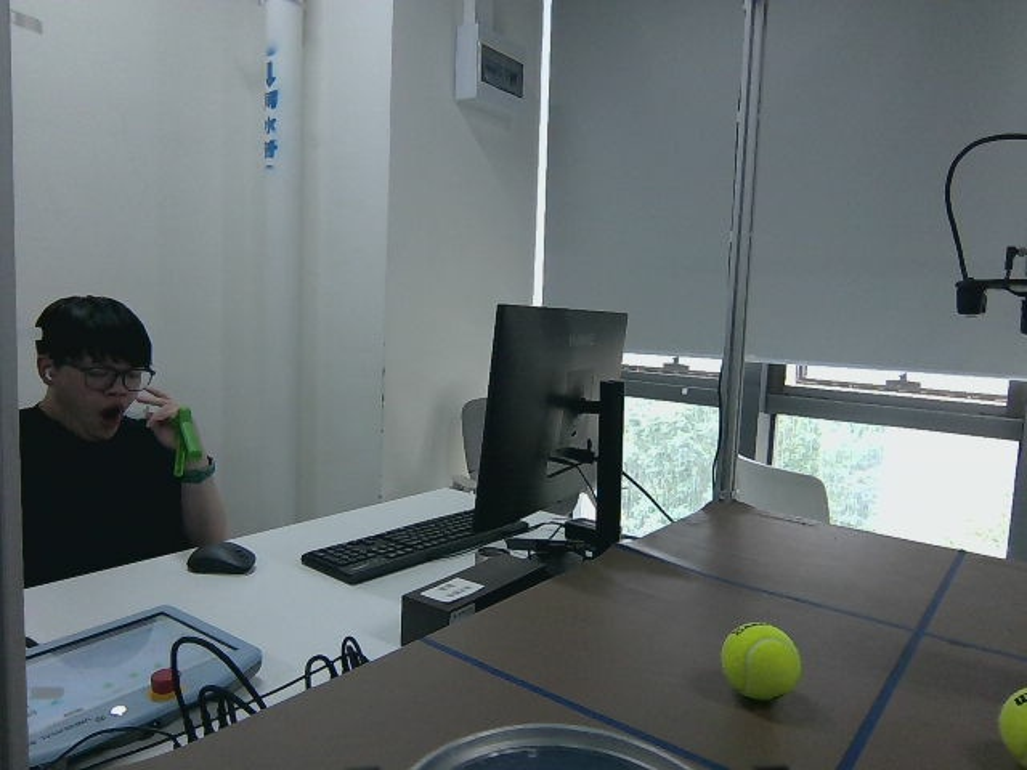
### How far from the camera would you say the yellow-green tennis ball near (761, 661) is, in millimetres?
Around 653 mm.

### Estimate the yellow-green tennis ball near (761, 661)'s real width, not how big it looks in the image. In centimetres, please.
Around 6.8 cm.

